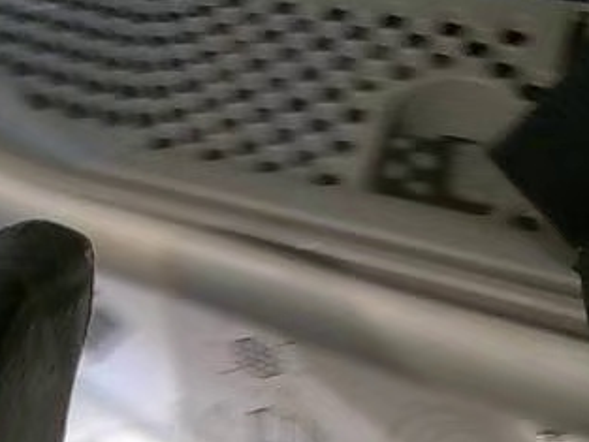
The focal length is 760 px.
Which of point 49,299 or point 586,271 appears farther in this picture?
point 586,271

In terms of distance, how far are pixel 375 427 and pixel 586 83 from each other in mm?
68

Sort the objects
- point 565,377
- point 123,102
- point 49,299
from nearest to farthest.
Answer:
point 49,299 < point 565,377 < point 123,102

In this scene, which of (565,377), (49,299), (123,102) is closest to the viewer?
(49,299)

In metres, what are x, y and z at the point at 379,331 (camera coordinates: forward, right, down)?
(0.123, 0.014, 0.018)

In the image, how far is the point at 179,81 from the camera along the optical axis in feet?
0.50

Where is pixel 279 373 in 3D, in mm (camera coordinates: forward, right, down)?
(137, -3, 28)

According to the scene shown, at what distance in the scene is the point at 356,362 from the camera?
12.8 cm

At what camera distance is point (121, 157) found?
0.469 feet

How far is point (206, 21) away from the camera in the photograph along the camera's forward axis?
158 mm

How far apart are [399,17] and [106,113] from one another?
0.06 meters

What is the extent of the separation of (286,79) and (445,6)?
32mm

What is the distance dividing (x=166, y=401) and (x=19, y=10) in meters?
0.09

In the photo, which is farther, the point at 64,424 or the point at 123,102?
the point at 123,102

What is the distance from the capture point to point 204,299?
0.439 feet

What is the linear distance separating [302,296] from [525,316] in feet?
0.12

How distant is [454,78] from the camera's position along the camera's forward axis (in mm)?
139

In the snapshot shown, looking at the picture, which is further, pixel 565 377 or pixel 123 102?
pixel 123 102

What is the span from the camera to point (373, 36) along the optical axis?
0.15 m

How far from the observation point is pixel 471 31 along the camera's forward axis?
14.2cm

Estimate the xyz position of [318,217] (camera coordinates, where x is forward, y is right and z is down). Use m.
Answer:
(0.128, 0.004, -0.001)

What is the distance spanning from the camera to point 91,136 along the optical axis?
0.481 ft

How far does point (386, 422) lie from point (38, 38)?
0.11 meters
